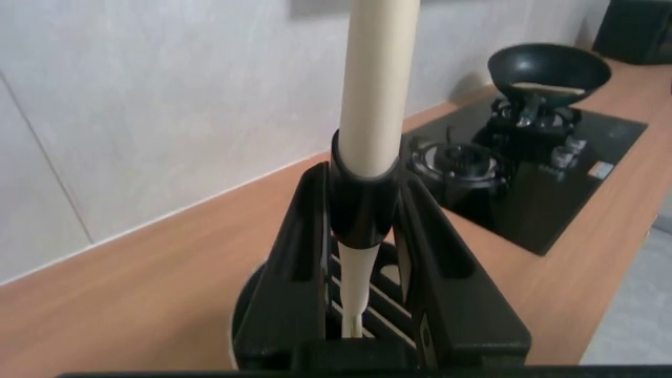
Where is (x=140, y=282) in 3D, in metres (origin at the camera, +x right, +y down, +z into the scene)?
(-0.274, 0.127, 0.482)

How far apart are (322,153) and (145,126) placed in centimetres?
39.9

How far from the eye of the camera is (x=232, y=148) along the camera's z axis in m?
0.681

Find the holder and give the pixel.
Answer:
(247, 321)

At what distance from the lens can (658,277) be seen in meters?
1.373

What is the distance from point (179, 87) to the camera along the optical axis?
557mm

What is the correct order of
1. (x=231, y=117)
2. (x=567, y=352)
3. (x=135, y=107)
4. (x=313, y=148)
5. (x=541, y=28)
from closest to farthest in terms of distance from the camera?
(x=567, y=352) → (x=135, y=107) → (x=231, y=117) → (x=313, y=148) → (x=541, y=28)

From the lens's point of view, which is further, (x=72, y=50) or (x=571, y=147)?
(x=571, y=147)

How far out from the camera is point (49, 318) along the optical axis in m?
0.430

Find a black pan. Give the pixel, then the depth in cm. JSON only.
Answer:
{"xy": [547, 64], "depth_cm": 90.7}

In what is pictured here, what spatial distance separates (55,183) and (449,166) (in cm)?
64.7

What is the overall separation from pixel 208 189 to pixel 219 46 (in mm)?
265

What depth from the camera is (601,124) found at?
82.6cm

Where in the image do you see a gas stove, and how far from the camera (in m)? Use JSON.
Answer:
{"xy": [525, 158], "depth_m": 0.710}

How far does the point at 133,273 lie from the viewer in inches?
19.60

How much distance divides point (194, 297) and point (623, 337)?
4.933ft

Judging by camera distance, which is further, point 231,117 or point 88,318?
point 231,117

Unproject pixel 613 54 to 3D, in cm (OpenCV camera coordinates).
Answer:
(111.5, -55.5, 135.4)

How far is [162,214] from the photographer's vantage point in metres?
0.623

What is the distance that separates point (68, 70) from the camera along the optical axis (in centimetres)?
44.9
